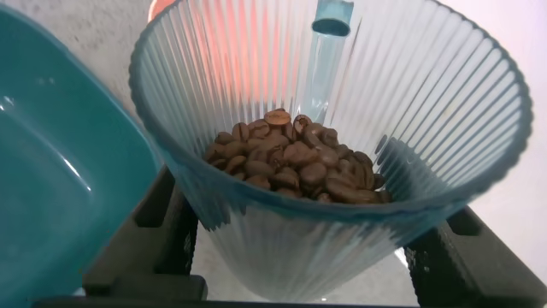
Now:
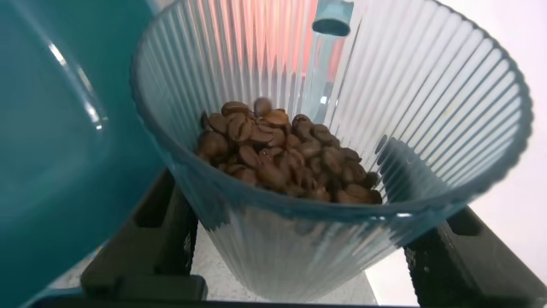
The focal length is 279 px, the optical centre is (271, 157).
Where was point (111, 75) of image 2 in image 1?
[90, 147]
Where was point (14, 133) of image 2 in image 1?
[26, 211]
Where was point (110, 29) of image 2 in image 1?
[79, 113]
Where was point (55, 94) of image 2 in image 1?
[53, 173]
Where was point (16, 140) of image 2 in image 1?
[28, 216]
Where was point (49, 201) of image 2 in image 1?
[58, 259]
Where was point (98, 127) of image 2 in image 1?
[91, 190]
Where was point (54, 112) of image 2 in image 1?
[54, 187]
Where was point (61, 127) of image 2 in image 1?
[62, 198]
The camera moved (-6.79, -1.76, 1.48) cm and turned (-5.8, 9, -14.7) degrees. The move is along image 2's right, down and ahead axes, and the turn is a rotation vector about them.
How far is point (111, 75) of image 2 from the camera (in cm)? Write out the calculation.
Same point in image 1: (90, 147)
Lens distortion: small
Without the rotation = (90, 147) rotated by (5.8, -9, 14.7) degrees = (30, 57)
Parallax in x = 30 − 111 = -81 px
Pixels from centre = 30 − 271 = -241 px
Depth = (focal length × move right − pixels from centre × move ahead) ÷ parallax = (279 × (-6.79) − (-241) × 1.48) ÷ (-81) = (-1894.41 − (-356.68)) ÷ (-81) = -1537.73 ÷ (-81) = 19.0 cm
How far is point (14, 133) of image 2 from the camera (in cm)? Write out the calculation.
Same point in image 1: (26, 211)
Lens distortion: small
Without the rotation = (26, 211) rotated by (5.8, -9, 14.7) degrees = (-67, 109)
Parallax in x = -67 − 14 = -81 px
Pixels from centre = -67 − 271 = -338 px
Depth = (focal length × move right − pixels from centre × move ahead) ÷ parallax = (279 × (-6.79) − (-338) × 1.48) ÷ (-81) = (-1894.41 − (-500.24)) ÷ (-81) = -1394.17 ÷ (-81) = 17.2 cm
